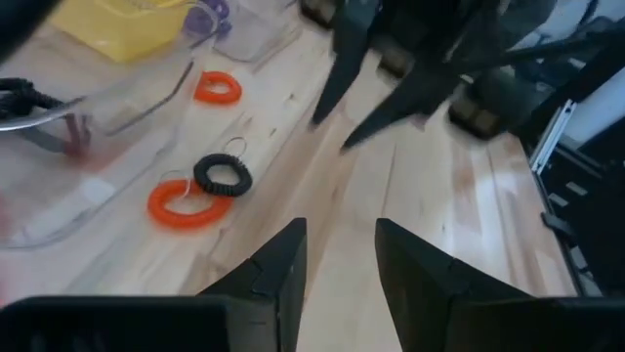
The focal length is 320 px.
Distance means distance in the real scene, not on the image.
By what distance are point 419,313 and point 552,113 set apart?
2.333 ft

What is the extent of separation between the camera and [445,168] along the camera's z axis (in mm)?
443

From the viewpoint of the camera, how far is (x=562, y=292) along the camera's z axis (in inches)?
14.74

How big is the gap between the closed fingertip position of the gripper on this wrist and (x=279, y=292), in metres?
0.051

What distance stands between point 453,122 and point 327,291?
162mm

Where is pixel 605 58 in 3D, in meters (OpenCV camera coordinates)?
(0.499, -0.207, 0.537)

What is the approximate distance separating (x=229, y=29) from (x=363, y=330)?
38.9 cm

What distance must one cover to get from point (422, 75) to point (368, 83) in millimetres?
318

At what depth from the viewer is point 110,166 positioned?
22.8cm

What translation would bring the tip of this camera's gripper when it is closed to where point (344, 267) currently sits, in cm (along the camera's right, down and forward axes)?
(1.5, 5.4, 15.4)

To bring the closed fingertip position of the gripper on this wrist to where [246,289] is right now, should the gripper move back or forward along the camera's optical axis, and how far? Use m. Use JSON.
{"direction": "back", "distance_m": 0.049}

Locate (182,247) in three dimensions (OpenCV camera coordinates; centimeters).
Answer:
(-9.0, 4.7, 21.5)

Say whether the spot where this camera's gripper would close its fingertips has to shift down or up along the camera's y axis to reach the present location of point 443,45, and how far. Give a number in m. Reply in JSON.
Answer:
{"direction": "up", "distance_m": 0.105}

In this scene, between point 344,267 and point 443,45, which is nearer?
point 443,45

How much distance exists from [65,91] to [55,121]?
0.051 metres

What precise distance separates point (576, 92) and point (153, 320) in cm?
76.3

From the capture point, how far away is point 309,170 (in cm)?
31.9

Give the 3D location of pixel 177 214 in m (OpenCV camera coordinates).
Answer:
(-0.096, 0.025, 0.221)

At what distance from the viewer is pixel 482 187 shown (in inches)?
17.97

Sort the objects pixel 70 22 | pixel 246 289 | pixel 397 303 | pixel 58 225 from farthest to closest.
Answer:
pixel 70 22, pixel 58 225, pixel 397 303, pixel 246 289

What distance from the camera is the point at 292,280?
0.074 m

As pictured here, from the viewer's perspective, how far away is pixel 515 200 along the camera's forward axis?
18.65 inches

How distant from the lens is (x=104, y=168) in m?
0.226

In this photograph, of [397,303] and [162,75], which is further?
[162,75]

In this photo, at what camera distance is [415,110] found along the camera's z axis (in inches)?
8.84

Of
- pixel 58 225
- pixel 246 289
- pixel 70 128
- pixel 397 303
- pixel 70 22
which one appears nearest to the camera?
pixel 246 289
